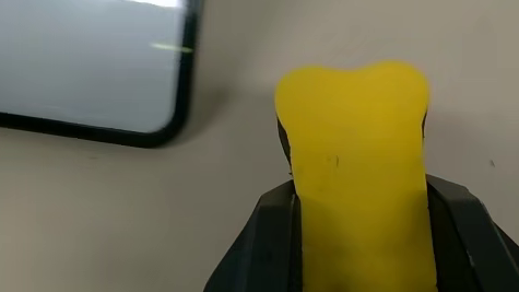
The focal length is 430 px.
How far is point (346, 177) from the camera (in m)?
0.087
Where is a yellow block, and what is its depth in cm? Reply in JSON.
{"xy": [352, 123], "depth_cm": 9.2}
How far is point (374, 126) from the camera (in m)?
0.092
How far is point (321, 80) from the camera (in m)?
0.096
